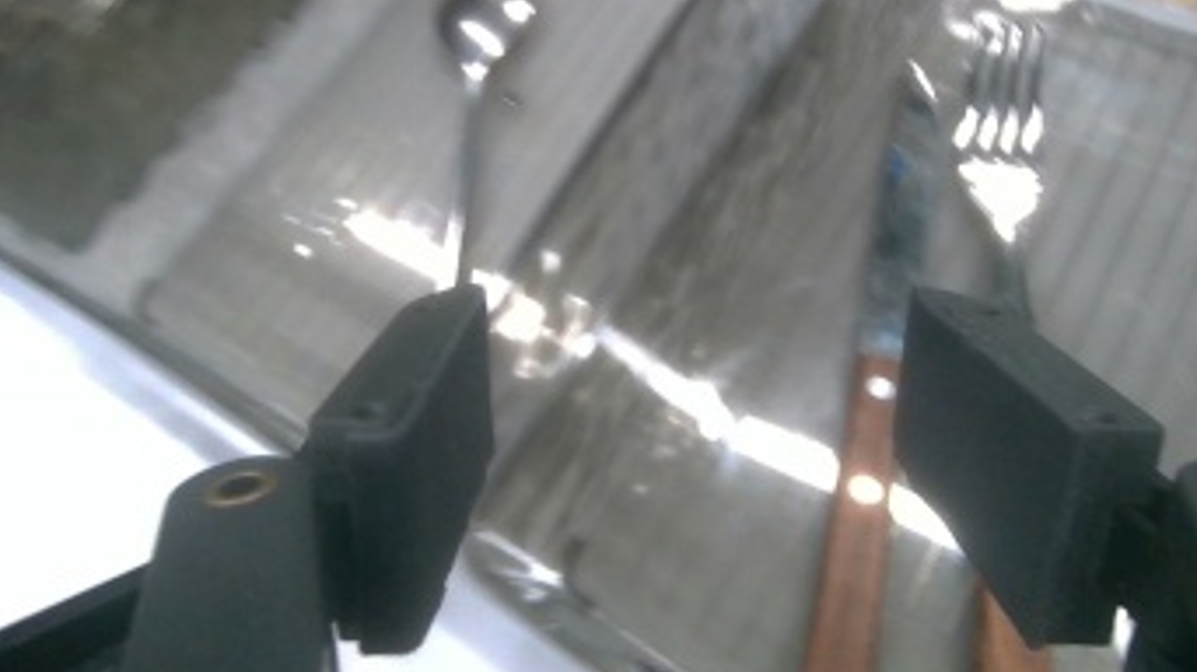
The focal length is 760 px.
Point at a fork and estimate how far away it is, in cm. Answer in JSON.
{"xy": [999, 127], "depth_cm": 24.4}
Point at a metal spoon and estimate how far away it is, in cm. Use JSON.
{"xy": [488, 8], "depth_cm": 29.2}
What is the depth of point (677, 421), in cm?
21.5
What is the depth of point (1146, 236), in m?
0.222
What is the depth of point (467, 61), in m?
0.282
